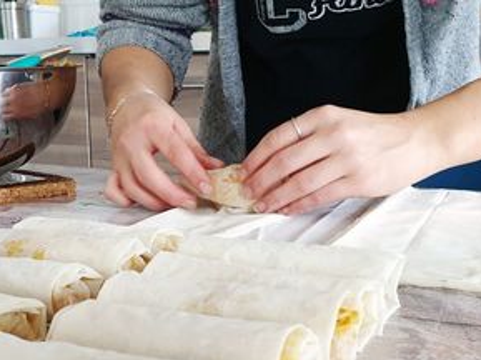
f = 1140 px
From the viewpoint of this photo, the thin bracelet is 46.9 inches away.
